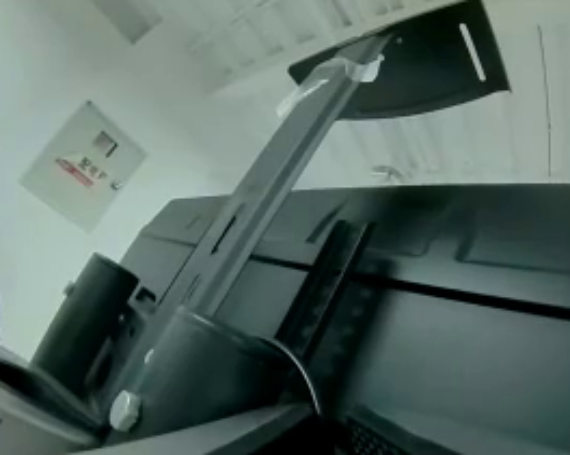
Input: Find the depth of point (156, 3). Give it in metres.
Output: From where the picture was taken, point (156, 3) is about 1.839 m away.
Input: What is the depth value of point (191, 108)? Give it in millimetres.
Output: From where the picture was taken, point (191, 108) is about 2107 mm away.
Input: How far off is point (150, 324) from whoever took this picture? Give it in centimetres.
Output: Point (150, 324) appears at a camera distance of 23.1 cm.
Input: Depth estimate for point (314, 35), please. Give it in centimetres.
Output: The camera is separated from point (314, 35) by 157.1 cm.
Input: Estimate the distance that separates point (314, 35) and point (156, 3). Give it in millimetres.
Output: The segment joining point (314, 35) and point (156, 3) has a length of 1100 mm.
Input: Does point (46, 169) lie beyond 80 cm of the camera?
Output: Yes
